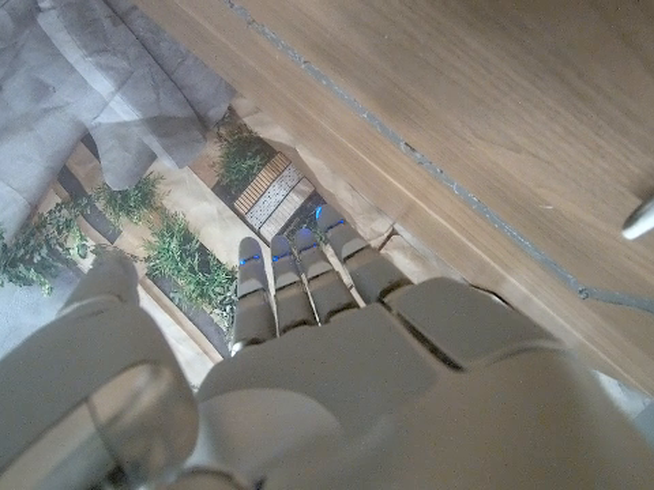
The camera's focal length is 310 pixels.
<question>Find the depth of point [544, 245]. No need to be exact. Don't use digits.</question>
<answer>Twenty-six centimetres.</answer>
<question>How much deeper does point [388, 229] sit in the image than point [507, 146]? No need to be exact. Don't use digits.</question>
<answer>Thirty-six centimetres.</answer>
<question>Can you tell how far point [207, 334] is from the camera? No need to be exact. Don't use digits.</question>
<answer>Fifty-one centimetres.</answer>
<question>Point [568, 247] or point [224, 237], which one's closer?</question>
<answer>Point [568, 247].</answer>
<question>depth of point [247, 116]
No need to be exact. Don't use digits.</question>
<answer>Fifty-two centimetres.</answer>
